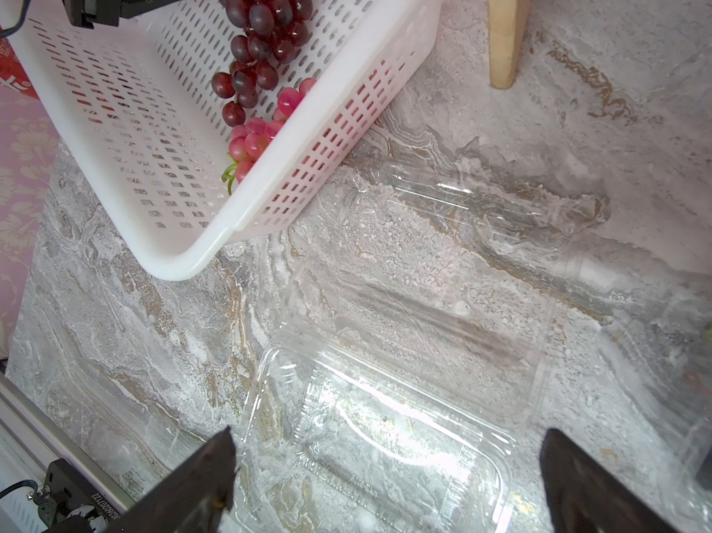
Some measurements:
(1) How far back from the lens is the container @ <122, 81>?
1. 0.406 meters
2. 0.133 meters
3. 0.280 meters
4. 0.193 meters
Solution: 3
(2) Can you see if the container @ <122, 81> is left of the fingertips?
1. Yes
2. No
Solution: 1
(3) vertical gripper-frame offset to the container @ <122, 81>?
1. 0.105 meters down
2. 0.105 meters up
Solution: 2
